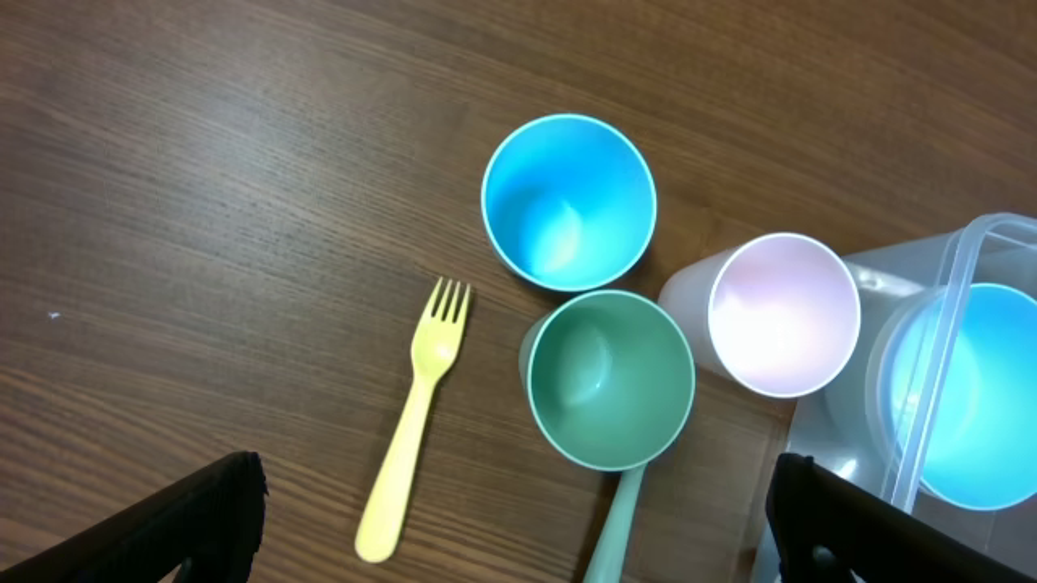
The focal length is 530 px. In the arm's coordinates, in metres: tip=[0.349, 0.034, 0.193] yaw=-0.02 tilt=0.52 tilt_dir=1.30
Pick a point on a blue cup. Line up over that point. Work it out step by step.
Blue cup: pixel (567, 180)
Going straight down, the gripper lands at: (465, 366)
Error right in the image ≈ 0.053 m
Error up in the image ≈ 0.103 m
Image right, in the arm's axes = (cos(yaw), sin(yaw)) = (cos(-0.02), sin(-0.02)) = (1.000, -0.020)
Image up, in the arm's axes = (-sin(yaw), cos(yaw)) = (0.020, 1.000)
Move = error right × image right + error up × image up = 0.053 × (1.000, -0.020) + 0.103 × (0.020, 1.000) = (0.055, 0.102) m
Goal = tip + move = (0.349, 0.034) + (0.055, 0.102) = (0.404, 0.136) m
Length of the move = √(0.055² + 0.102²) = 0.116 m
Lined up before the move (within 0.02 m)? 0.116 ≥ 0.02, so no
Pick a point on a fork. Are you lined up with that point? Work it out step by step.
Fork: pixel (441, 324)
Going straight down, the gripper lands at: (465, 366)
Error right in the image ≈ -0.014 m
Error up in the image ≈ 0.025 m
Image right, in the arm's axes = (cos(yaw), sin(yaw)) = (cos(-0.02), sin(-0.02)) = (1.000, -0.020)
Image up, in the arm's axes = (-sin(yaw), cos(yaw)) = (0.020, 1.000)
Move = error right × image right + error up × image up = -0.014 × (1.000, -0.020) + 0.025 × (0.020, 1.000) = (-0.013, 0.025) m
Goal = tip + move = (0.349, 0.034) + (-0.013, 0.025) = (0.336, 0.059) m
Length of the move = √((-0.013)² + 0.025²) = 0.028 m
Lined up (within 0.02 m)? 0.028 ≥ 0.02, so no
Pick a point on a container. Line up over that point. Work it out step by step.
Container: pixel (930, 268)
Going straight down, the gripper lands at: (465, 366)
Error right in the image ≈ 0.224 m
Error up in the image ≈ 0.054 m
Image right, in the arm's axes = (cos(yaw), sin(yaw)) = (cos(-0.02), sin(-0.02)) = (1.000, -0.020)
Image up, in the arm's axes = (-sin(yaw), cos(yaw)) = (0.020, 1.000)
Move = error right × image right + error up × image up = 0.224 × (1.000, -0.020) + 0.054 × (0.020, 1.000) = (0.225, 0.050) m
Goal = tip + move = (0.349, 0.034) + (0.225, 0.050) = (0.574, 0.084) m
Length of the move = √(0.225² + 0.050²) = 0.230 m
Lined up before the move (within 0.02 m)? 0.230 ≥ 0.02, so no
